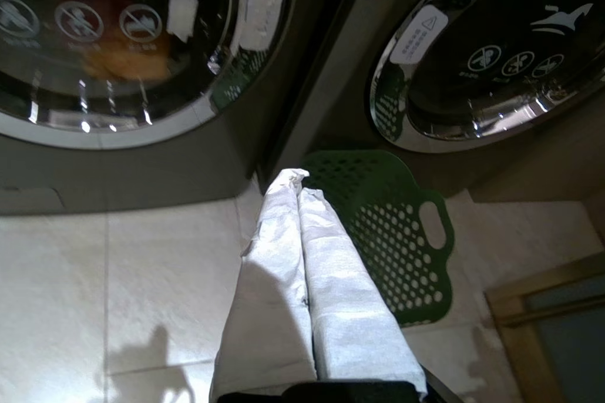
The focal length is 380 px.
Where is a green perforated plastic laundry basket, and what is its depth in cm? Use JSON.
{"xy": [363, 180], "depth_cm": 93.4}
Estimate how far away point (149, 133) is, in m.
0.71
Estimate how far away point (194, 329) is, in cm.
89.3
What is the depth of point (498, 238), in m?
1.21
